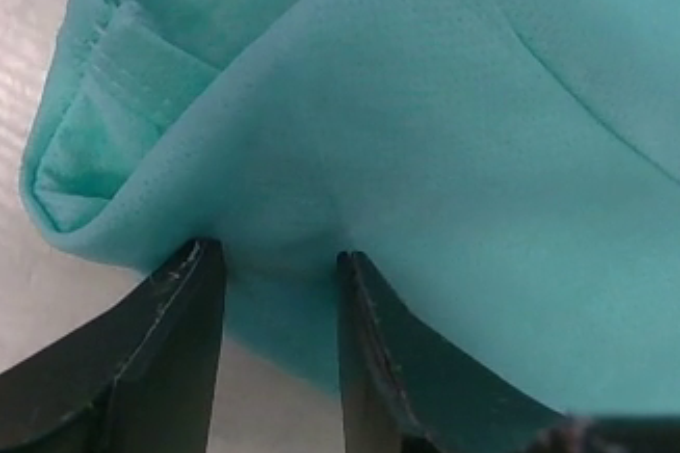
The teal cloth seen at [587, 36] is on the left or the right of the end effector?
I'd say right.
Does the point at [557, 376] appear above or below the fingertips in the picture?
In the picture, the point at [557, 376] is below the fingertips.
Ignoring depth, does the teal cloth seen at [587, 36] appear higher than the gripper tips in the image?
Yes.
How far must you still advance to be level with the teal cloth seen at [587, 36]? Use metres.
It's 0.029 m.
